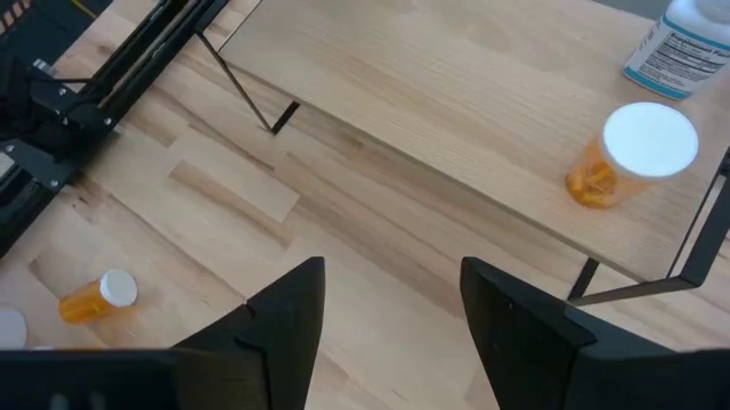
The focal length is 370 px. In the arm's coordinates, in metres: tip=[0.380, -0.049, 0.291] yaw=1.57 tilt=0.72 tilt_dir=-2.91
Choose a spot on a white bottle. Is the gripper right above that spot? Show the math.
White bottle: pixel (680, 56)
Spot straight below the gripper: (428, 318)
Gap right in the image ~ 0.179 m
Gap up in the image ~ 0.156 m
Image right, in the arm's axes = (cos(yaw), sin(yaw)) = (cos(1.57), sin(1.57)) = (0.001, 1.000)
Image up, in the arm's axes = (-sin(yaw), cos(yaw)) = (-1.000, 0.001)
Move = gap right * image right + gap up * image up = 0.179 * (0.001, 1.000) + 0.156 * (-1.000, 0.001) = (-0.156, 0.179) m
New position = tip + move = (0.380, -0.049) + (-0.156, 0.179) = (0.224, 0.130) m
Length of the move = sqrt((-0.156)**2 + 0.179**2) = 0.237 m
Lined up (within 0.02 m)? 0.237 >= 0.02, so no
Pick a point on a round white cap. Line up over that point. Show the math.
Round white cap: pixel (118, 280)
Spot straight below the gripper: (428, 318)
Gap right in the image ~ -0.352 m
Gap up in the image ~ 0.043 m
Image right, in the arm's axes = (cos(yaw), sin(yaw)) = (cos(1.57), sin(1.57)) = (0.001, 1.000)
Image up, in the arm's axes = (-sin(yaw), cos(yaw)) = (-1.000, 0.001)
Move = gap right * image right + gap up * image up = -0.352 * (0.001, 1.000) + 0.043 * (-1.000, 0.001) = (-0.043, -0.352) m
New position = tip + move = (0.380, -0.049) + (-0.043, -0.352) = (0.337, -0.401) m
Length of the move = sqrt((-0.043)**2 + (-0.352)**2) = 0.355 m
Lined up before the move (within 0.02 m)? 0.355 >= 0.02, so no
